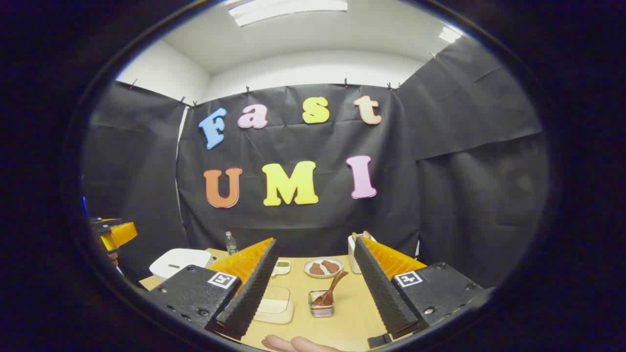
what depth is point 231,166 at
1: 2.204 meters
2: 1.009 meters
=> 2
Point 264,151 further away than point 350,70?
1: No
2: Yes
=> 1
Depth-wise, point 442,152 or point 198,128: which comes first?
1: point 442,152
2: point 198,128
=> 1
Estimate how far point 198,128 lies from point 350,70 in the physical scene.
1: 3.340 meters
2: 1.617 meters
3: 4.801 meters
4: 2.324 meters
=> 2
